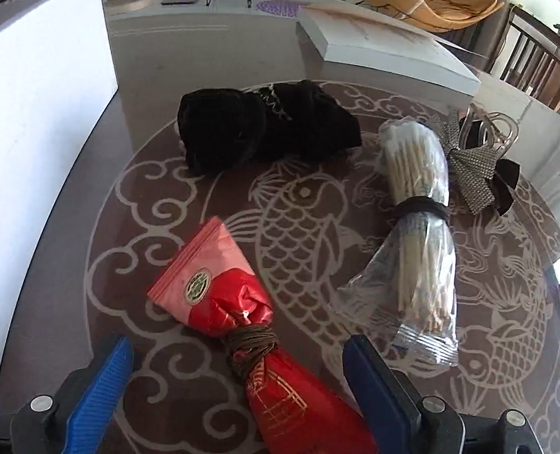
What's the depth of point (83, 190) in this frame? [centimetres]

15.5cm

What's the depth of point (359, 450) in this frame? [centimetres]

8.1cm

What's the depth of point (10, 229) in this frame? [centimetres]

10.6cm

What's the depth of point (336, 25) in this frame? [centimetres]

30.5cm

What's the depth of point (41, 385) in this frame? [centimetres]

9.3cm

What's the depth of point (158, 316) in this frame? [centimetres]

12.3cm

